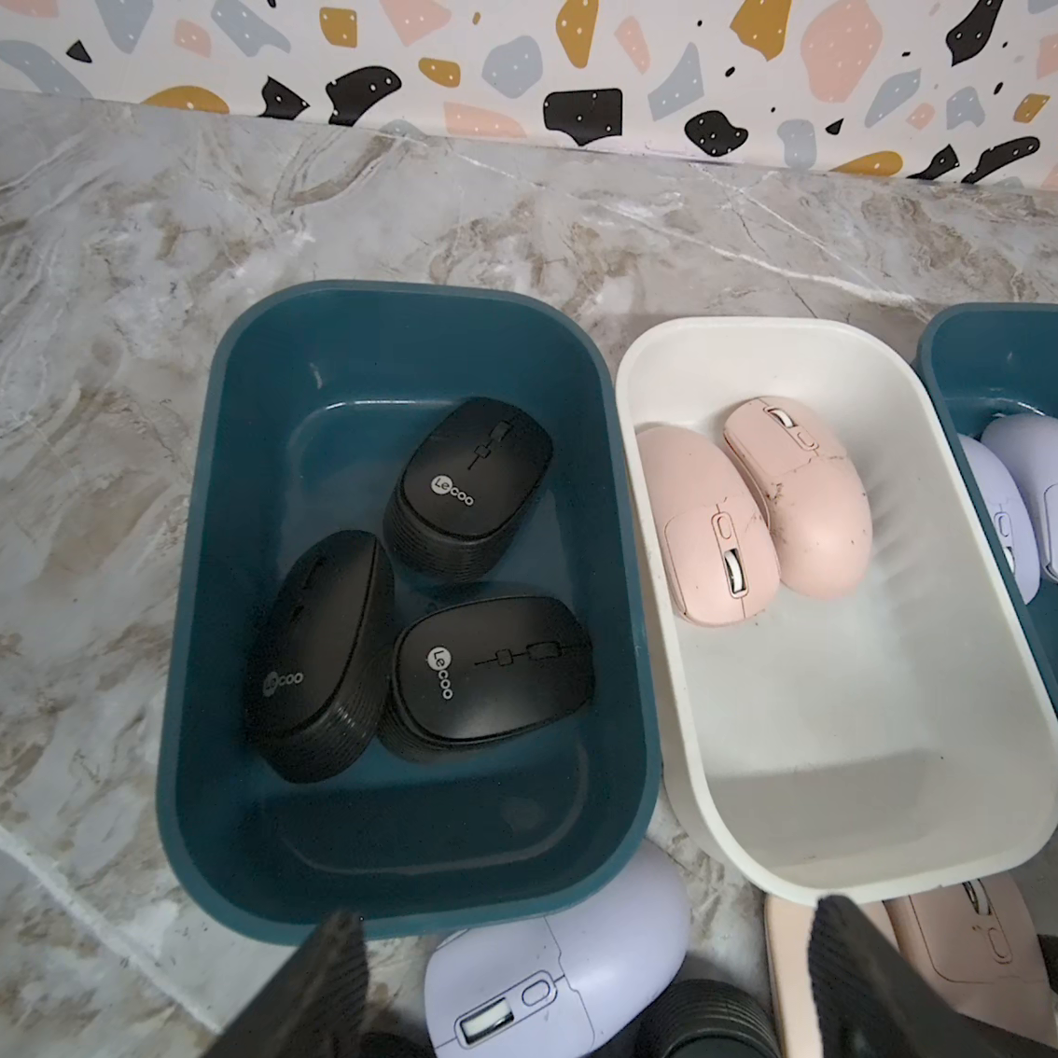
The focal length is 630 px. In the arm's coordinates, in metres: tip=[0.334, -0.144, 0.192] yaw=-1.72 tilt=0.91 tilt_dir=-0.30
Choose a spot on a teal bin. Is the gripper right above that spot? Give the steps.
Teal bin: pixel (491, 837)
Spot straight below the gripper: (510, 913)
Error right in the picture ≈ -0.004 m
Error up in the picture ≈ 0.026 m
Picture right, in the arm's axes = (cos(yaw), sin(yaw)) = (cos(-1.72), sin(-1.72)) = (-0.149, -0.989)
Picture up, in the arm's axes = (-sin(yaw), cos(yaw)) = (0.989, -0.149)
Move = error right × picture right + error up × picture up = -0.004 × (-0.149, -0.989) + 0.026 × (0.989, -0.149) = (0.026, 0.000) m
New position = tip + move = (0.334, -0.144) + (0.026, 0.000) = (0.360, -0.144) m
Distance to move = √(0.026² + 0.000²) = 0.026 m
Lined up (within 0.02 m)? 0.026 ≥ 0.02, so no
